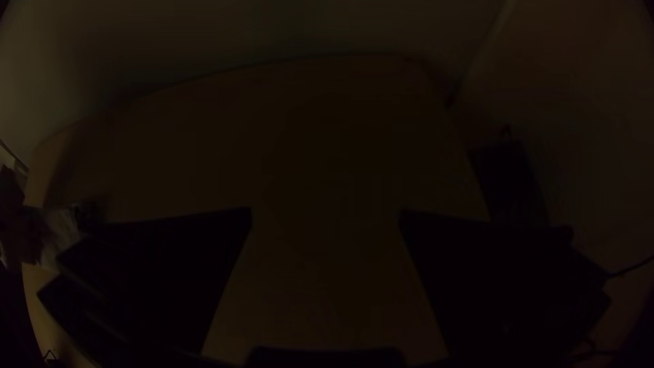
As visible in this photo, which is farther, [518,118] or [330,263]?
[518,118]

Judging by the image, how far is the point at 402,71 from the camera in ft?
1.315

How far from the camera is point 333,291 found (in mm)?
236

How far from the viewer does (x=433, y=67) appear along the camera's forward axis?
528 millimetres

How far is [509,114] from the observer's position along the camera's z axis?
0.860 meters

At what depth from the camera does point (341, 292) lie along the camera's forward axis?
0.235 meters

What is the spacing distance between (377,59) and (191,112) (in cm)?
34.9

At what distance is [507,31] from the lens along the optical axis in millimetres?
413

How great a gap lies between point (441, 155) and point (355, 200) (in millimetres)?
150

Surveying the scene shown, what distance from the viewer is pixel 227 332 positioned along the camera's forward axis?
20.2 centimetres

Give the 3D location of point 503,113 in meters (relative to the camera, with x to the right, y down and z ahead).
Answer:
(0.812, -0.192, 0.830)

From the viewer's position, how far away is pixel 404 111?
1.167ft

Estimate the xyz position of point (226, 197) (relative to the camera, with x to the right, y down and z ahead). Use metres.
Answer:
(-0.129, 0.055, 0.282)

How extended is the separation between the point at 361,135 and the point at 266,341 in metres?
0.302

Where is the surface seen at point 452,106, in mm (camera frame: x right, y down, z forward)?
(431, -166, 701)

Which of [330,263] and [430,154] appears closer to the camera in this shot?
[330,263]

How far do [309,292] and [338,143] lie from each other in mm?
198

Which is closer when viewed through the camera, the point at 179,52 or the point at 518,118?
the point at 179,52

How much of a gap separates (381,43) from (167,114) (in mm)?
436

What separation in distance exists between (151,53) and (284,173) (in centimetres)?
34.7

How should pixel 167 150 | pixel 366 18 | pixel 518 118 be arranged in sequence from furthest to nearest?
pixel 518 118
pixel 366 18
pixel 167 150

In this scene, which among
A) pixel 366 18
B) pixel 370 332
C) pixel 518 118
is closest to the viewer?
pixel 370 332

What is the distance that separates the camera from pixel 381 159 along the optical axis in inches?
12.39
